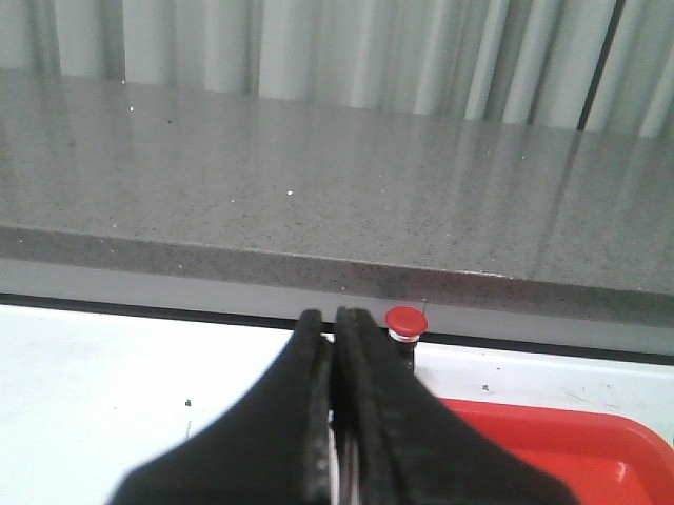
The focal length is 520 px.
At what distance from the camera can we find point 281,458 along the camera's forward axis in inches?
2.52

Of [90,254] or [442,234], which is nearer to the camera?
[90,254]

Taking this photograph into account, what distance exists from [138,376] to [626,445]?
0.434 meters

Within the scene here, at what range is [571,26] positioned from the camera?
105.8cm

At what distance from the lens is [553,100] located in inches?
44.19

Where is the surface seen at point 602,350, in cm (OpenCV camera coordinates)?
(29.1, 13.4, 57.3)

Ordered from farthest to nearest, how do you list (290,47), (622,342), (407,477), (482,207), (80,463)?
(290,47) → (482,207) → (622,342) → (80,463) → (407,477)

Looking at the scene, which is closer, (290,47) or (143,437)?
(143,437)

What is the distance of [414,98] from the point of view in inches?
44.50

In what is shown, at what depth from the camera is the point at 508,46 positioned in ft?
3.599

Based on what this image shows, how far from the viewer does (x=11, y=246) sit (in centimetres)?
52.8

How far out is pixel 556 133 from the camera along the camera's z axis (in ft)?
3.554

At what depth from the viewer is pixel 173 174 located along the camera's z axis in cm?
67.5

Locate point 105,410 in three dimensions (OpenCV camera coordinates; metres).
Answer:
(-0.199, 0.156, 0.446)

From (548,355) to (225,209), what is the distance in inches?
15.65

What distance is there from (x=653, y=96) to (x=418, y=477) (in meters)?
1.272

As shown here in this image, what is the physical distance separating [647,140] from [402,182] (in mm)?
687

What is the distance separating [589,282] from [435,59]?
0.684 metres

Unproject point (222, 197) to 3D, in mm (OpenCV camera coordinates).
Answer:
(-140, -39, 628)

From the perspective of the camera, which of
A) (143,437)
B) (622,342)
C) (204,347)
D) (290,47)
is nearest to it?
(143,437)

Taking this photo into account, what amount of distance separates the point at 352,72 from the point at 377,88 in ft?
0.221

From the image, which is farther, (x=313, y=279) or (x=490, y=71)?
(x=490, y=71)

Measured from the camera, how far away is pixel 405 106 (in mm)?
1145
